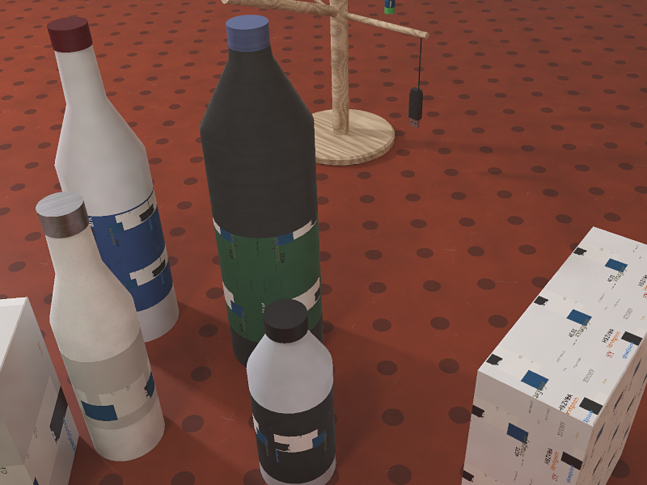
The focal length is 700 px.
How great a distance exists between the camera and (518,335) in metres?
0.391

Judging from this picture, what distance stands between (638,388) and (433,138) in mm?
582

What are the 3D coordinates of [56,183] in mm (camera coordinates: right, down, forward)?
(-354, -79, 928)

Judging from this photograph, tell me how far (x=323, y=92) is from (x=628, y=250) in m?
0.749

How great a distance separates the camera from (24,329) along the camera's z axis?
49.0 centimetres

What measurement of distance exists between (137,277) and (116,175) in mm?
107

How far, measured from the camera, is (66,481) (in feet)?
1.807

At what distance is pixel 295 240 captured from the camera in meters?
0.561

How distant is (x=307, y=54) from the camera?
1.262 m

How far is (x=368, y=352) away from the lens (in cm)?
66.0

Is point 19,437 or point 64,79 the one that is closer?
point 19,437

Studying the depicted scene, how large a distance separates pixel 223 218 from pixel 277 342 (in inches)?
5.14

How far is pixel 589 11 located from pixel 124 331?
1.236m

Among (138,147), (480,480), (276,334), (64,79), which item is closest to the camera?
(480,480)

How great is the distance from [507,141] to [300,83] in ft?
1.206

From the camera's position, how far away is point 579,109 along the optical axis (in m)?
1.053

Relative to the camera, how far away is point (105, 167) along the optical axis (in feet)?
1.867

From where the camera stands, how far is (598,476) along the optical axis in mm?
460

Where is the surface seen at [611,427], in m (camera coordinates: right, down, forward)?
(0.169, 0.109, 0.412)

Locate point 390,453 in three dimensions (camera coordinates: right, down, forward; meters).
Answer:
(0.054, 0.171, 0.569)

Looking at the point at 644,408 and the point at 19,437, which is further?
the point at 644,408

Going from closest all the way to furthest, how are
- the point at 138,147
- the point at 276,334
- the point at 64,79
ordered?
the point at 276,334
the point at 64,79
the point at 138,147
